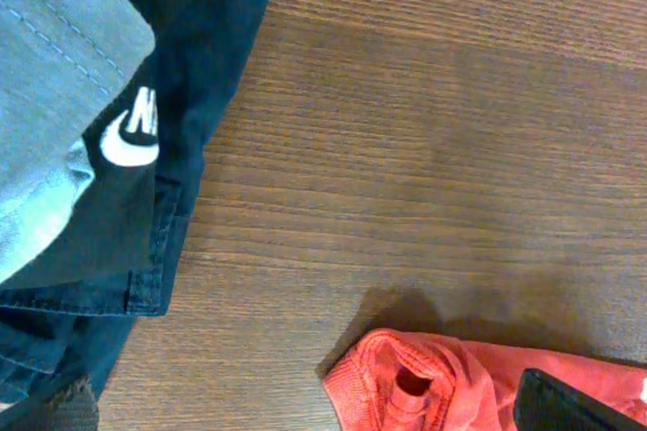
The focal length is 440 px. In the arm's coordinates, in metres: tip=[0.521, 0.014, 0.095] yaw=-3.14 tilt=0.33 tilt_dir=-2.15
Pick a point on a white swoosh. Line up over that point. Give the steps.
White swoosh: at (126, 154)
Where the gripper would land: (264, 276)
Gap right in the picture: about -0.045 m
Gap up in the picture: about 0.051 m
Picture right, in the arm's axes = (cos(yaw), sin(yaw)) = (cos(-3.14), sin(-3.14)) = (-1.000, -0.002)
Picture up, in the arm's axes = (-sin(yaw), cos(yaw)) = (0.002, -1.000)
Move = gap right * picture right + gap up * picture up = -0.045 * (-1.000, -0.002) + 0.051 * (0.002, -1.000) = (0.045, -0.051) m
New position = tip + move = (0.521, 0.014) + (0.045, -0.051) = (0.566, -0.037) m
Length of the move = sqrt(0.045^2 + (-0.051)^2) = 0.068 m
Already lined up (within 0.02 m)? 0.068 >= 0.02, so no
